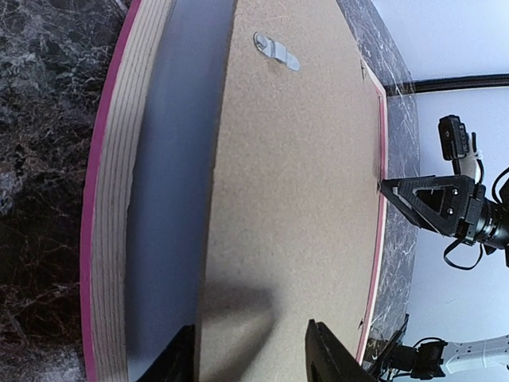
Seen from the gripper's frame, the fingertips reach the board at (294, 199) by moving 0.7 inches right, 1.3 inches up and 2.0 inches forward.
